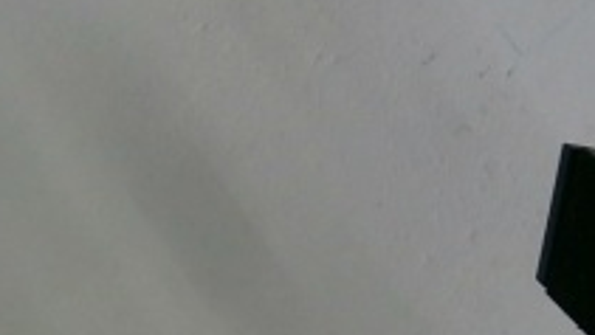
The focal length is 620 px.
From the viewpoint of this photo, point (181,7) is 21cm away.
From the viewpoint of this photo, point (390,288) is 23cm away.
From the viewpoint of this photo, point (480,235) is 24cm away.
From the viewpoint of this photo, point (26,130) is 20cm away.
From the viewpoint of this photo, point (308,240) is 22cm away.
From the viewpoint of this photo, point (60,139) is 20cm away.
